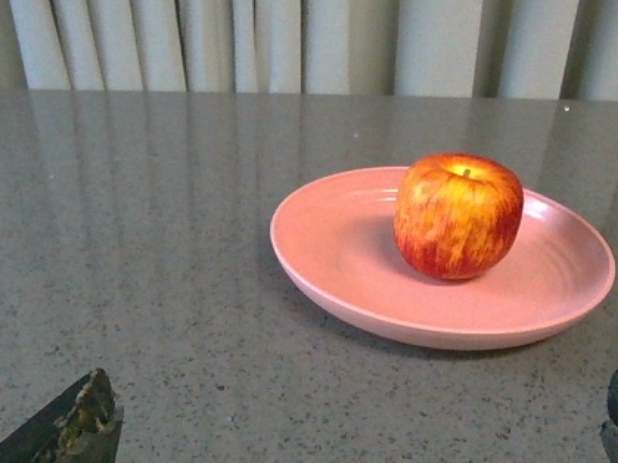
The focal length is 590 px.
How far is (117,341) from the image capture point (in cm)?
29.2

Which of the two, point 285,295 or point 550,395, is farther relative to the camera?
point 285,295

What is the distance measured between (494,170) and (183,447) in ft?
0.69

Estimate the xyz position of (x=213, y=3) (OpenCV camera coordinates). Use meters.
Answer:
(-0.108, -0.256, 0.667)

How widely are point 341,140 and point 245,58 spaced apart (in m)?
0.20

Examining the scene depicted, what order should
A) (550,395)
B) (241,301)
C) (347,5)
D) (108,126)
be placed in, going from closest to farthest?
(550,395) → (241,301) → (108,126) → (347,5)

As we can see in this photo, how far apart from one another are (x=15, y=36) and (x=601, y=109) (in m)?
0.70

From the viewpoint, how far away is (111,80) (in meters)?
0.71

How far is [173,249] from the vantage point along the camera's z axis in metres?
0.38

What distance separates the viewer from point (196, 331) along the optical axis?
0.30 m

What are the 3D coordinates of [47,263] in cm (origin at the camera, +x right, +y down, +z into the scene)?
(-16.1, 2.0, 35.8)

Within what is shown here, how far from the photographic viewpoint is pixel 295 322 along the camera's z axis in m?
0.31

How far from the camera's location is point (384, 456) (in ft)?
0.76

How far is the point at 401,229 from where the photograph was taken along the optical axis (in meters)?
0.33

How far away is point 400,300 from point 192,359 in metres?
0.12

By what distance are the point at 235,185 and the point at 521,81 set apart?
429mm

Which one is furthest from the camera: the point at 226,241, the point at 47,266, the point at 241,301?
the point at 226,241

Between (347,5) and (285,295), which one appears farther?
(347,5)

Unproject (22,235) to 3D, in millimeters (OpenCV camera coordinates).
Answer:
(-191, 3, 388)

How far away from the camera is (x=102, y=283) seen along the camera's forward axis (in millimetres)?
339

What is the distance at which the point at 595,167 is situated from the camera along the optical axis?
0.54 meters

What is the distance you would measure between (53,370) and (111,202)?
0.619 feet

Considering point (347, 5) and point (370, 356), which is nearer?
point (370, 356)
